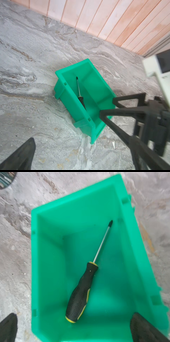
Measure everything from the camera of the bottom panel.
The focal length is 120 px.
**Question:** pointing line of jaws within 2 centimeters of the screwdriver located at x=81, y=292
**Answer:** no

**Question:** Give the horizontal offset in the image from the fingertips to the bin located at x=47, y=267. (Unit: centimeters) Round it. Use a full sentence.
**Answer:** I need to move sideways to line up with the bin located at x=47, y=267, and the move is 4 centimeters left.

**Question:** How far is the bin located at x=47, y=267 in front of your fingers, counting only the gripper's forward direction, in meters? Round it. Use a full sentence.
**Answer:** Along the tool axis, the bin located at x=47, y=267 sits beyond the tool tip by 0.07 meters.

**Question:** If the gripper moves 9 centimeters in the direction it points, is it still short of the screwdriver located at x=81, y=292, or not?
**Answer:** no

